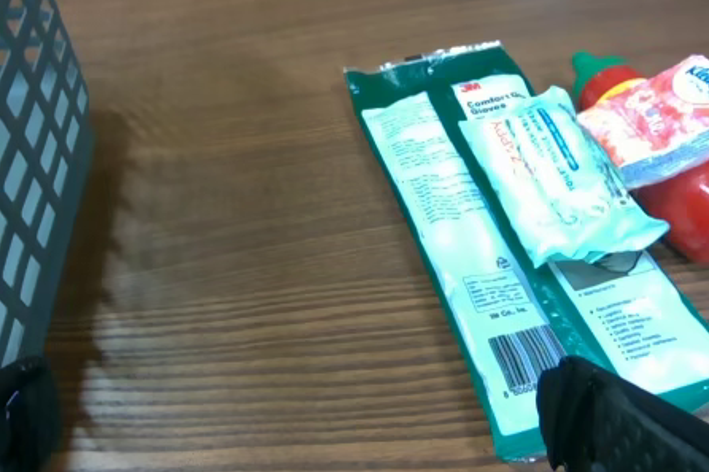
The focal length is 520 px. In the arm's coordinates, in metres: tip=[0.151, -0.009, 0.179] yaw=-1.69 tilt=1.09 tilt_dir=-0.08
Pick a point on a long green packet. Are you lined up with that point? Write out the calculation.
Long green packet: at (603, 310)
Going straight down, the gripper lands: below the image
Gap right in the image ≈ 0.152 m
Gap up in the image ≈ 0.091 m
Image right, in the arm's axes = (cos(yaw), sin(yaw)) = (cos(-1.69), sin(-1.69)) = (-0.119, -0.993)
Image up, in the arm's axes = (-sin(yaw), cos(yaw)) = (0.993, -0.119)
Move = gap right × image right + gap up × image up = 0.152 × (-0.119, -0.993) + 0.091 × (0.993, -0.119) = (0.072, -0.162) m
Target = tip + move = (0.151, -0.009) + (0.072, -0.162) = (0.223, -0.171) m
Length of the move = √(0.072² + (-0.162)²) = 0.177 m
Lined up (within 0.02 m)? 0.177 ≥ 0.02, so no
